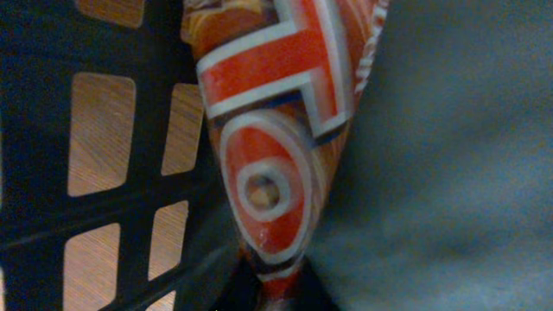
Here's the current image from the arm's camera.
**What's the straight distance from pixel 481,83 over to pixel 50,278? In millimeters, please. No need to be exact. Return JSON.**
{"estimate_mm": 111}

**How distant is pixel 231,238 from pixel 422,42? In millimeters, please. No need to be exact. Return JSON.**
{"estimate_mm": 84}

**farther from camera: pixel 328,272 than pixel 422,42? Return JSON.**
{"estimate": true}

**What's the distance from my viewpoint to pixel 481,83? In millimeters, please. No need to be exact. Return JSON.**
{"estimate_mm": 69}

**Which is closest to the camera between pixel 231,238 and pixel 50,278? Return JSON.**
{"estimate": "pixel 50,278"}

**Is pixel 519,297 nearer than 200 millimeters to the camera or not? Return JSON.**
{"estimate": true}

